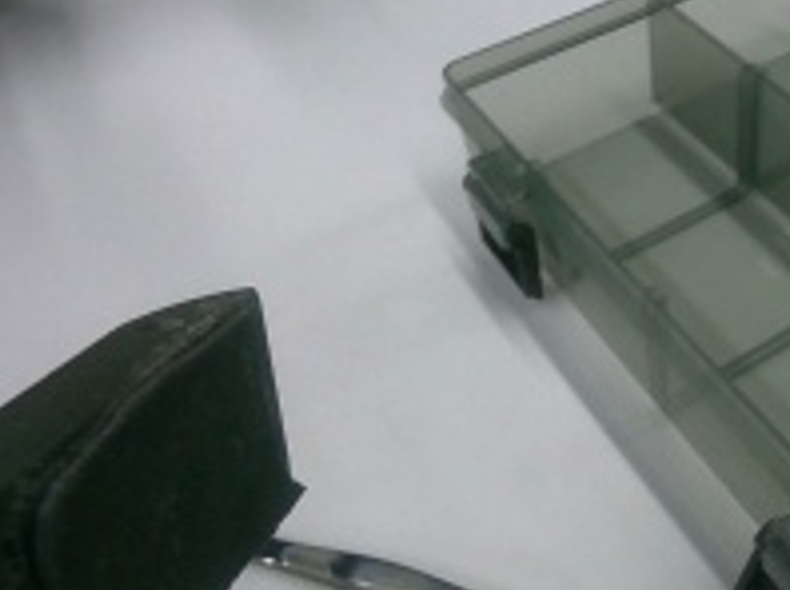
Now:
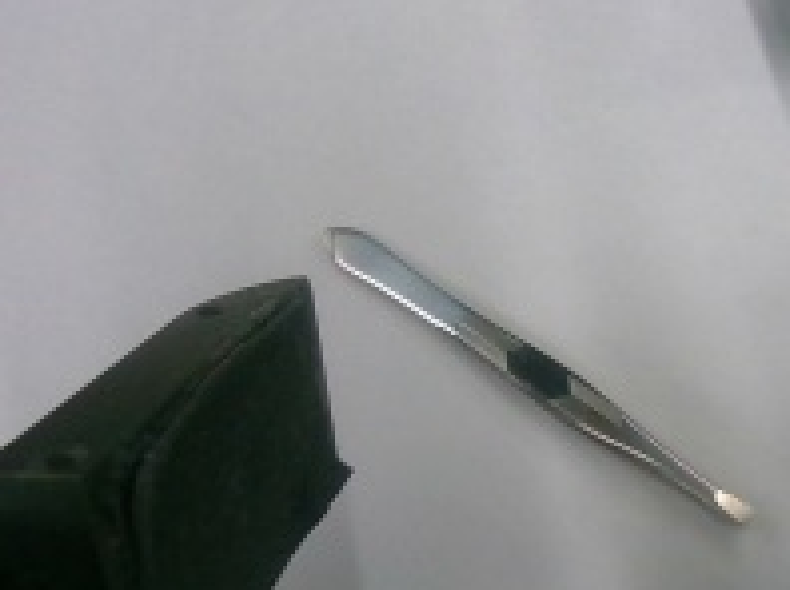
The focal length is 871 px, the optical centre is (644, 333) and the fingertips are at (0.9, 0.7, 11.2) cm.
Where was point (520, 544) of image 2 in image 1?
out of view
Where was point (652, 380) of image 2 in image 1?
[448, 550]
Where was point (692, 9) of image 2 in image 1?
[427, 297]
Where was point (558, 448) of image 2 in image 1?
out of view
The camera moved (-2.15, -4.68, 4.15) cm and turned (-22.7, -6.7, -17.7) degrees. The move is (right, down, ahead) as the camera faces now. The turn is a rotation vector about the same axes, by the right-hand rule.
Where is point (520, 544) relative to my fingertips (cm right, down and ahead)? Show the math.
Same point in image 1: out of view, so can't triangulate
Estimated depth: about 13.9 cm
Right of the camera = (x - centre x) * depth / focal length = (520 - 644) * 13.9 / 871 = -2.0 cm
Down from the camera = (y - centre y) * depth / focal length = (544 - 333) * 13.9 / 871 = 3.4 cm
From the fingertips = (right, down, depth) - fingertips = (-2.0, 3.4, 13.9) - (0.9, 0.7, 11.2) = (-2.9, 2.7, 2.7) cm
Between the fingers? no
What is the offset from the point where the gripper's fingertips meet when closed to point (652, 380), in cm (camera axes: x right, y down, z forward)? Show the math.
Same point in image 1: (448, 550)
Lens distortion: small
Corrected for the turn = (448, 550) rotated by (22.7, 6.7, 17.7) degrees = (551, 151)
Disparity in y = 151 - 380 = -229 px
Pixels from centre = 151 - 333 = -182 px
Depth = (focal length * move down - pixels from centre * move ahead) / disparity = (871 * (-4.68) - (-182) * 4.15) / (-229) = (-4076.28 - (-755.3)) / (-229) = -3320.98 / (-229) = 14.5 cm
Right of the camera = (x - centre x) * depth / focal length = (652 - 644) * 14.5 / 871 = 0.1 cm
Down from the camera = (y - centre y) * depth / focal length = (380 - 333) * 14.5 / 871 = 0.8 cm
From the fingertips = (right, down, depth) - fingertips = (0.1, 0.8, 14.5) - (0.9, 0.7, 11.2) = (-0.8, 0.1, 3.3) cm
Between the fingers? no
